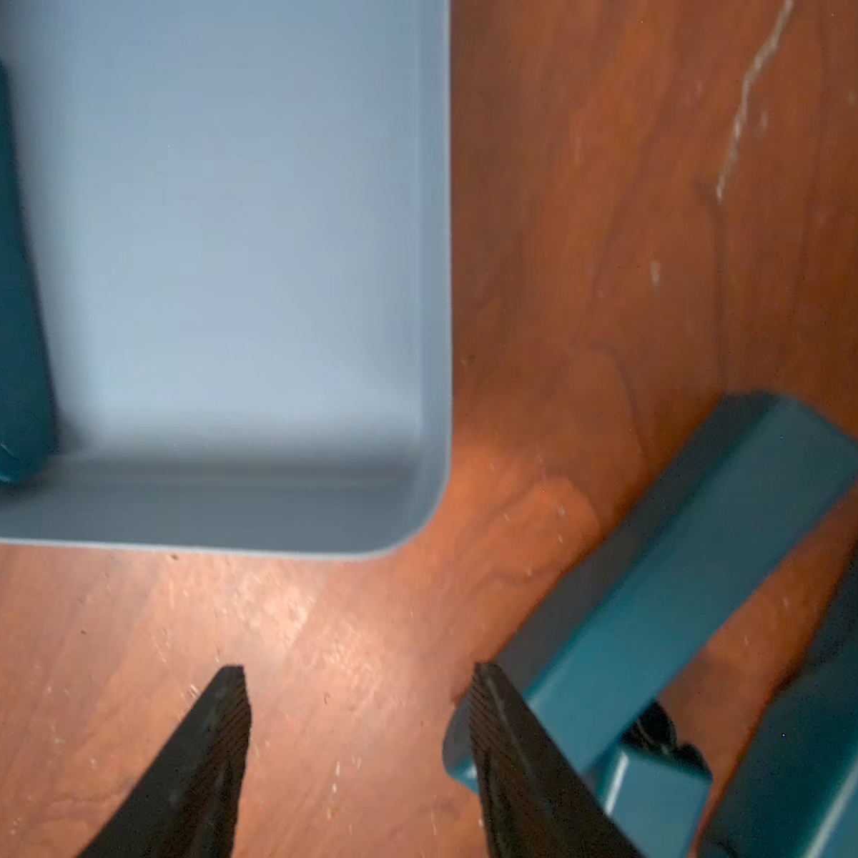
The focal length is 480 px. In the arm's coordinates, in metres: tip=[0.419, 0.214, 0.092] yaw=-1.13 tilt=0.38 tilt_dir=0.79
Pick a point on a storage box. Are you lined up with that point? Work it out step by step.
Storage box: at (234, 246)
Going straight down, the gripper lands at: (402, 551)
Error right in the picture: about -0.061 m
Error up in the picture: about 0.101 m
Picture right, in the arm's axes = (cos(yaw), sin(yaw)) = (cos(-1.13), sin(-1.13)) = (0.427, -0.904)
Picture up, in the arm's axes = (-sin(yaw), cos(yaw)) = (0.904, 0.427)
Move = error right * picture right + error up * picture up = -0.061 * (0.427, -0.904) + 0.101 * (0.904, 0.427) = (0.065, 0.098) m
New position = tip + move = (0.419, 0.214) + (0.065, 0.098) = (0.484, 0.312) m
Length of the move = sqrt(0.065^2 + 0.098^2) = 0.118 m
Lined up (within 0.02 m)? 0.118 >= 0.02, so no
